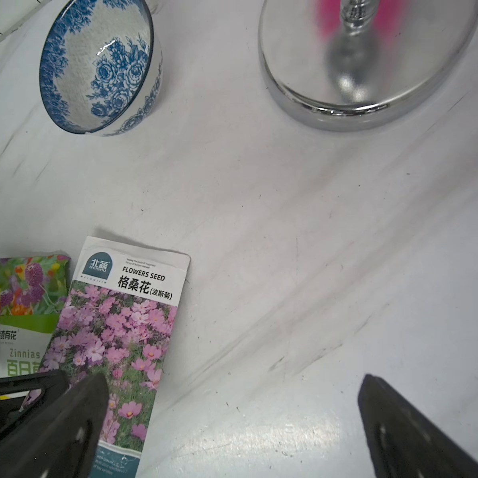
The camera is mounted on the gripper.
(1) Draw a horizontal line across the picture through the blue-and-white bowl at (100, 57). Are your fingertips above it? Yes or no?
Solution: no
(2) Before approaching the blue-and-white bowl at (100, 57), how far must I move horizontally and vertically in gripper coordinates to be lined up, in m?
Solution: left: 0.135, up: 0.120
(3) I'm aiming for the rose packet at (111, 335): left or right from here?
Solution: left
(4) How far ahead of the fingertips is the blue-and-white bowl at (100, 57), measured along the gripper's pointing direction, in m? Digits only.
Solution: 0.247
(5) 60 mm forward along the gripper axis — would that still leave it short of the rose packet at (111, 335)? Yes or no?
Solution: yes
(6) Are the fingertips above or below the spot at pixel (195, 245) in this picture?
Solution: below
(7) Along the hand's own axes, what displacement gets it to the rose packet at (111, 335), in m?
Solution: left: 0.110, down: 0.087, forward: 0.111
